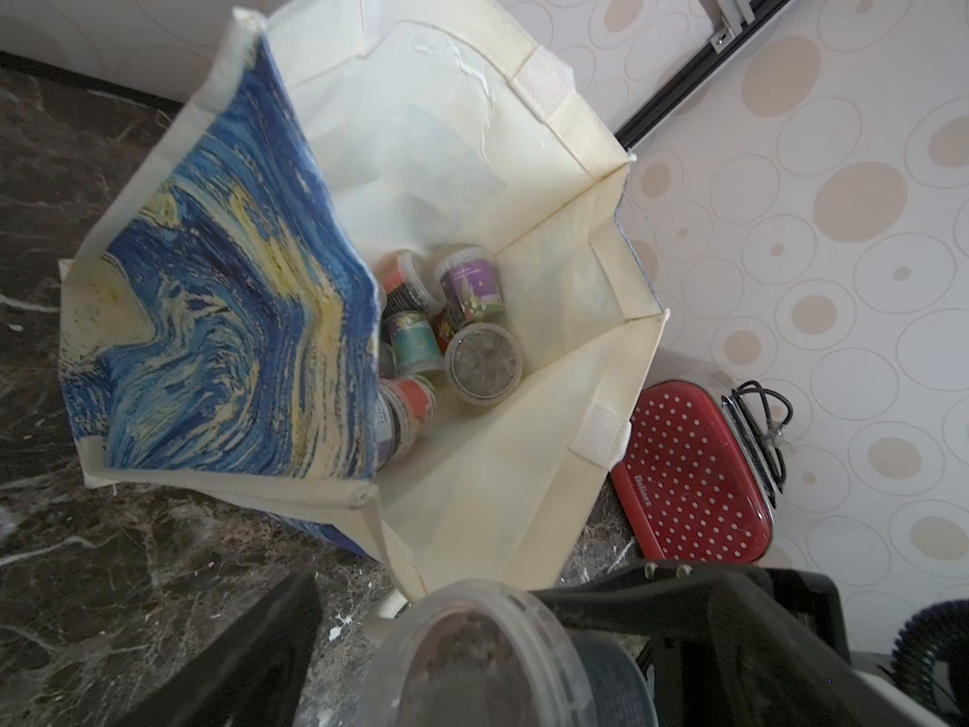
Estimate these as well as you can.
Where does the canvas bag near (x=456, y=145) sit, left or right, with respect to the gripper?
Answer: Left
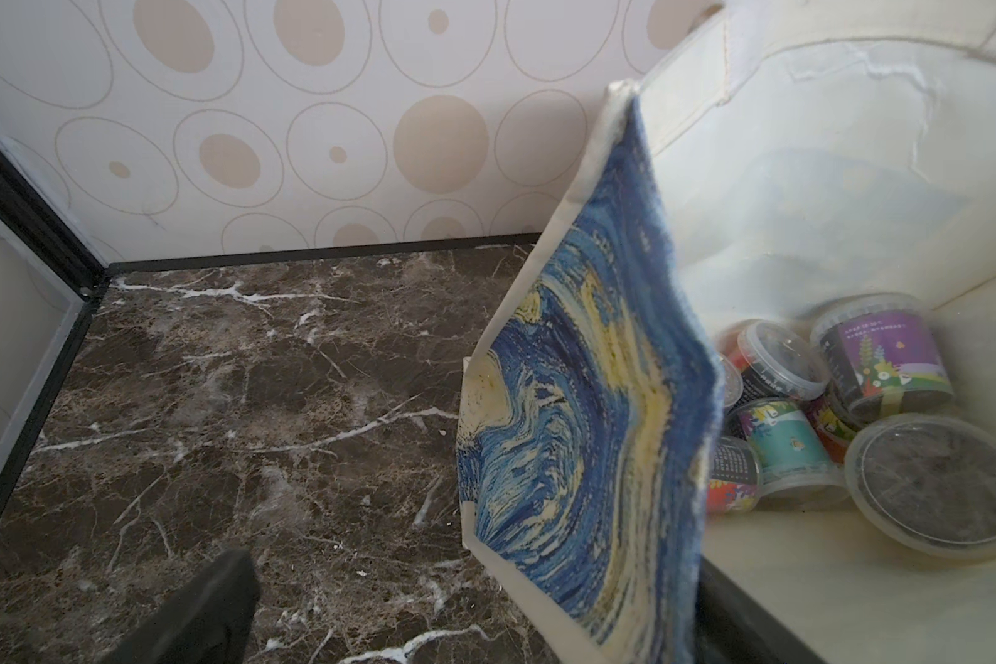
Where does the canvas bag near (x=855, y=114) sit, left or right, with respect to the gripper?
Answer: Right
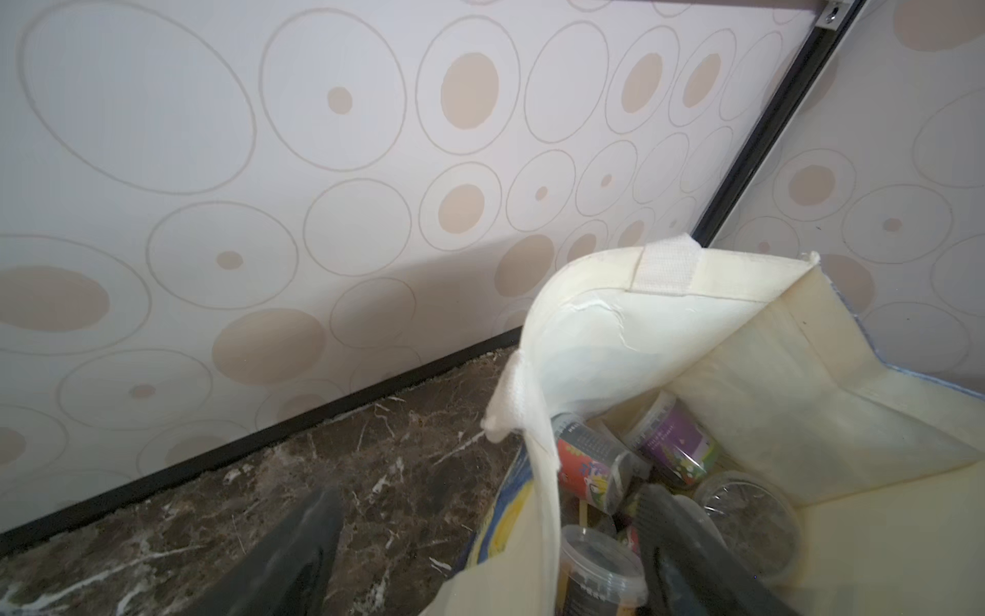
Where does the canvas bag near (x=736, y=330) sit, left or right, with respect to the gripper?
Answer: Right
